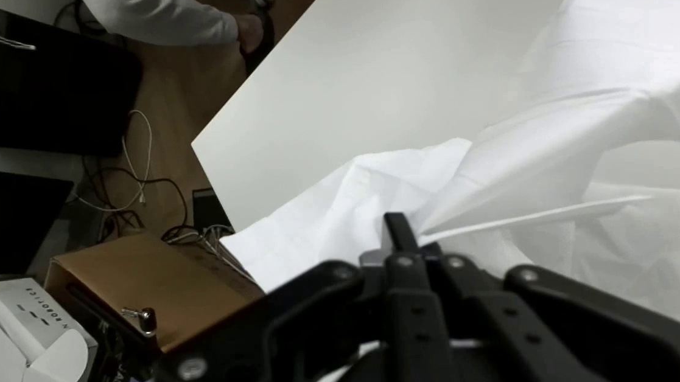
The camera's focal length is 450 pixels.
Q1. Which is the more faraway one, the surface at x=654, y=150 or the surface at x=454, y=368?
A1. surface at x=654, y=150

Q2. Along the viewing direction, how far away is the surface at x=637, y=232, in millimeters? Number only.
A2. 304

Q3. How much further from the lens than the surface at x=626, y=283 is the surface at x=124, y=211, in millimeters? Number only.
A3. 1404

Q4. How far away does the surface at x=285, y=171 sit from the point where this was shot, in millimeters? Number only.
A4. 452

